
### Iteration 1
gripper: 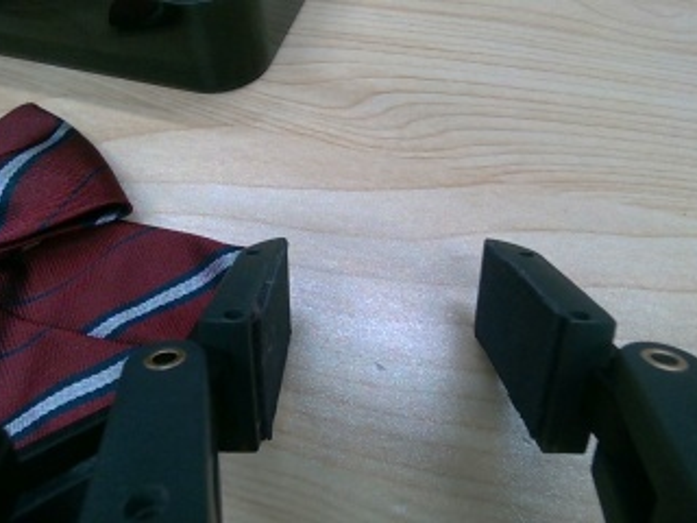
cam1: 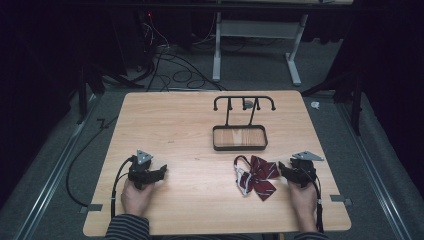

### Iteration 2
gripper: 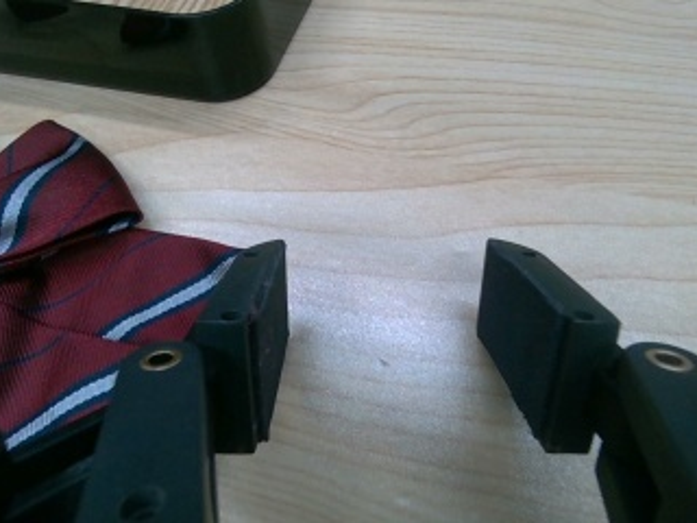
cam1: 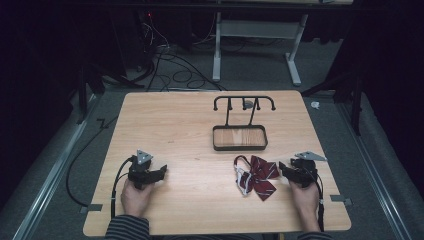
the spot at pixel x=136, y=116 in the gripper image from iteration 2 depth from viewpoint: 0.152 m
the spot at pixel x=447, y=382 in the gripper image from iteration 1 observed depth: 0.105 m
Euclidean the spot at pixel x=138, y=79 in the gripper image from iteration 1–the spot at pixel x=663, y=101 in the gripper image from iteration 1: 0.166 m
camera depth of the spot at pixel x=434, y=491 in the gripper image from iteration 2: 0.094 m
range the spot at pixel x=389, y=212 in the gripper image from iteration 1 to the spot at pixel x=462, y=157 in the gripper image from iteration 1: 0.029 m
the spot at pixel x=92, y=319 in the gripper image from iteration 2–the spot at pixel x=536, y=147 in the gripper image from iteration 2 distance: 0.127 m
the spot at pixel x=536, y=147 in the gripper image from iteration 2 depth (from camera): 0.137 m
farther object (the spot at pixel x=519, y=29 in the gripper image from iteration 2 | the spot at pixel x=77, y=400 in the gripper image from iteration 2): The spot at pixel x=519, y=29 in the gripper image from iteration 2
